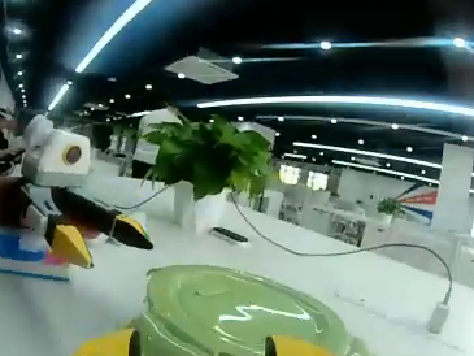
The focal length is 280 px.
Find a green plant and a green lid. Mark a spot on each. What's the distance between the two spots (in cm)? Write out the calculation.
Green plant: at (212, 155), depth ≈ 65.6 cm
Green lid: at (208, 313), depth ≈ 18.9 cm
Offset across the image ≈ 20.1 cm
Depth offset = 65.6 − 18.9 = 46.7 cm
Total distance = √(offset across the image² + depth offset²) = √(20.1² + 46.7²) = 50.8 cm
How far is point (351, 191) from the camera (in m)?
5.14
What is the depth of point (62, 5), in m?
2.68
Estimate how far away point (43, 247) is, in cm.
28.4
